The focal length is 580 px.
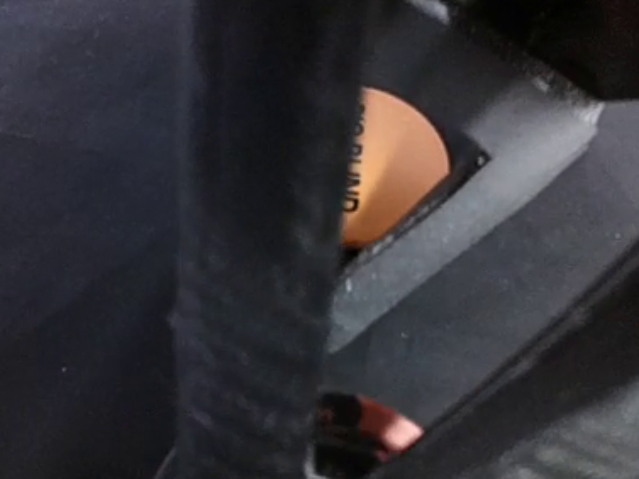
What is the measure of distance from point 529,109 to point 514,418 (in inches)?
3.08

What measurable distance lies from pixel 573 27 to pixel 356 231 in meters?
0.063

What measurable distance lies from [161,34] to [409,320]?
11.1 cm

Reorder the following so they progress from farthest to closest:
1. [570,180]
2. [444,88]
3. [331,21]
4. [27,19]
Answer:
[27,19]
[570,180]
[444,88]
[331,21]

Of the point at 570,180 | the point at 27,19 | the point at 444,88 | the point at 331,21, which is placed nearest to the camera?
the point at 331,21

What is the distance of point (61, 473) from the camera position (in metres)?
0.098

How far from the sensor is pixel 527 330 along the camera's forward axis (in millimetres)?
117

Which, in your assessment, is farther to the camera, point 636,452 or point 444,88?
point 444,88

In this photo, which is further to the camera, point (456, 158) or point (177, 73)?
point (177, 73)

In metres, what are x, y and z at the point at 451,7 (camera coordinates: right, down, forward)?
(0.025, -0.044, 0.102)

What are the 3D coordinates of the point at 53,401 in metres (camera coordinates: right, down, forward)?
(-0.054, 0.033, 0.105)

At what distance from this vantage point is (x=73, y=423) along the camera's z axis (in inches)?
4.07

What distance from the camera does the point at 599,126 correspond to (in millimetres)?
149

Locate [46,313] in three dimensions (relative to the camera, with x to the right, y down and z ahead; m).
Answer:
(-0.059, 0.016, 0.115)

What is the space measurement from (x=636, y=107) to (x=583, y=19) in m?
0.092

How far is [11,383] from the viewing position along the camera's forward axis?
0.349ft

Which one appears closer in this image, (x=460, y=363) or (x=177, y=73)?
(x=460, y=363)

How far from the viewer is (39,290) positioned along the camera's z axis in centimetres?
11.8

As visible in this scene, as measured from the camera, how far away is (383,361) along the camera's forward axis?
0.114 m

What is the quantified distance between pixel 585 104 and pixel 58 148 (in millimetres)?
125

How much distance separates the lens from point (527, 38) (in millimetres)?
101

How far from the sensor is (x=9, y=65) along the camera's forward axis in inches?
6.12

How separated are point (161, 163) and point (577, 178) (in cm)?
10.5
